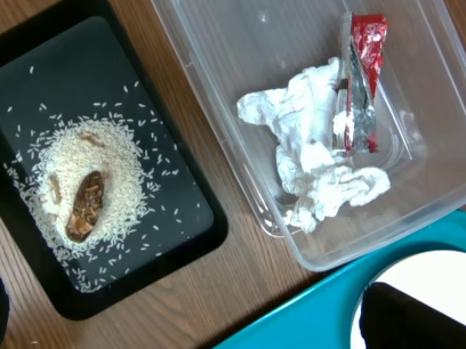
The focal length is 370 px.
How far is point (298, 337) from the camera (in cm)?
40.0
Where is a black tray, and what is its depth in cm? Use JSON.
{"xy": [69, 43], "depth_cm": 36.8}
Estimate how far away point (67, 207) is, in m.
0.372
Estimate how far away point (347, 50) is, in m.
0.337
